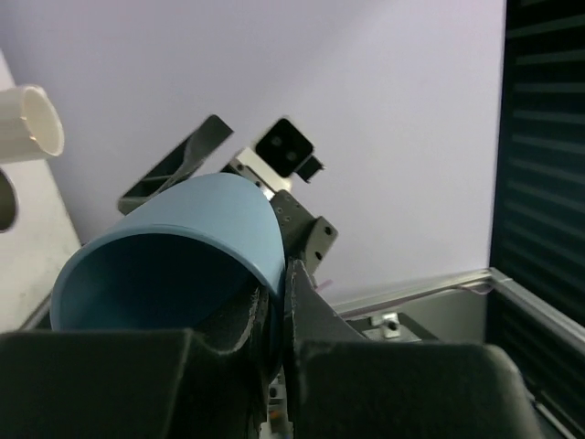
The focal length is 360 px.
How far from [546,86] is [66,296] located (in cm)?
276.6

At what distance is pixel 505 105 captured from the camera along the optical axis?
98.32 inches

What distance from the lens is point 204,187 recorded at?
0.482 feet

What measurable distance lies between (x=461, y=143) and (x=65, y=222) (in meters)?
0.839

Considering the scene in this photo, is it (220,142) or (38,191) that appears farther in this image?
(38,191)

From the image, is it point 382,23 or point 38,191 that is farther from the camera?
point 382,23

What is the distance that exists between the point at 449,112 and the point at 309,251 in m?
0.668

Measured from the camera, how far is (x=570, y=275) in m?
2.425

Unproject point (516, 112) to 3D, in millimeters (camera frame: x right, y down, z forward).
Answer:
(1501, -756, 2421)

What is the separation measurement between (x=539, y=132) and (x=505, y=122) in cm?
26.8

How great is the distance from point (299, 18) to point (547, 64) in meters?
2.186

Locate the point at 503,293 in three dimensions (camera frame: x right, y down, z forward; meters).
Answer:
(0.526, 0.182, 0.906)

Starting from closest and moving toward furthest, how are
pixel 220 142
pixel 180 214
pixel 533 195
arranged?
pixel 180 214, pixel 220 142, pixel 533 195

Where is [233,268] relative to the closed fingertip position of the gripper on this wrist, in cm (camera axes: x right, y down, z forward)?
(-2.4, -0.1, 3.1)

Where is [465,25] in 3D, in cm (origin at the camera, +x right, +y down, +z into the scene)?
(34.1, -40.1, 71.8)

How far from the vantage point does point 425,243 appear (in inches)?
35.04

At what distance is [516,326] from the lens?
2.963 metres

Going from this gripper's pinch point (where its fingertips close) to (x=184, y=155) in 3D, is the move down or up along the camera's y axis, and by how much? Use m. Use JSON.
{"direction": "up", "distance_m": 0.071}

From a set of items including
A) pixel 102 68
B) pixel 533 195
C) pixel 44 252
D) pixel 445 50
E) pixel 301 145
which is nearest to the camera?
pixel 301 145

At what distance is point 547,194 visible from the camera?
240.3 cm

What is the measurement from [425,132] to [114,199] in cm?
67.9

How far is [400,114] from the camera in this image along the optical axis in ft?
2.501

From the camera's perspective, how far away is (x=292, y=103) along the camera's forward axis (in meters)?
0.719

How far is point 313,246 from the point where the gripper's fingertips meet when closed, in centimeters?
11.8

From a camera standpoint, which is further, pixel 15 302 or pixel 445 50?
pixel 445 50

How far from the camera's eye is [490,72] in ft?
2.505

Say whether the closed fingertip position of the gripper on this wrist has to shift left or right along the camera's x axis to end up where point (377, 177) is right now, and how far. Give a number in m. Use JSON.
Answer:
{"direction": "right", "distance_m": 0.186}
